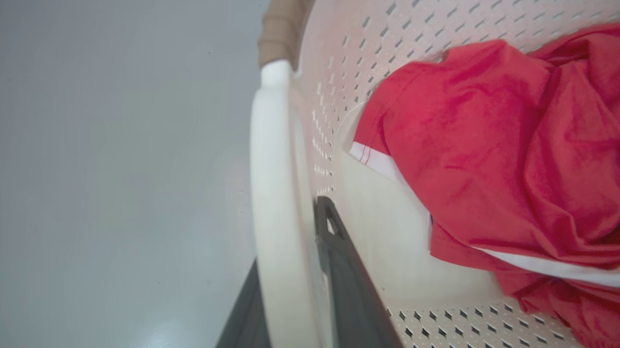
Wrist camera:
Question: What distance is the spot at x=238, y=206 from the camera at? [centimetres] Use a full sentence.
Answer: The spot at x=238, y=206 appears at a camera distance of 36.4 cm.

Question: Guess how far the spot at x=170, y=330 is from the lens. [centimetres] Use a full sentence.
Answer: From the look of it, the spot at x=170, y=330 is 36.9 cm from the camera.

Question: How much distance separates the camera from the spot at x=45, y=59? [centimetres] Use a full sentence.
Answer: Along the camera's viewing axis, the spot at x=45, y=59 is 40.2 cm out.

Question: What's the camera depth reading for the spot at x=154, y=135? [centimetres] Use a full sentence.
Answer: The range from the camera to the spot at x=154, y=135 is 39.0 cm.

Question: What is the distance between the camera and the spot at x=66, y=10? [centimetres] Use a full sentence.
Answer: From the lens, the spot at x=66, y=10 is about 39.8 cm away.

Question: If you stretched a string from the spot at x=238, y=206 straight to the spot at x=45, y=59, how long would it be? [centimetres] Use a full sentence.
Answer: A straight line from the spot at x=238, y=206 to the spot at x=45, y=59 would be 45.6 cm long.

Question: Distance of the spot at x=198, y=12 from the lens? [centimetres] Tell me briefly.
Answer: The camera depth at the spot at x=198, y=12 is 38.9 cm.

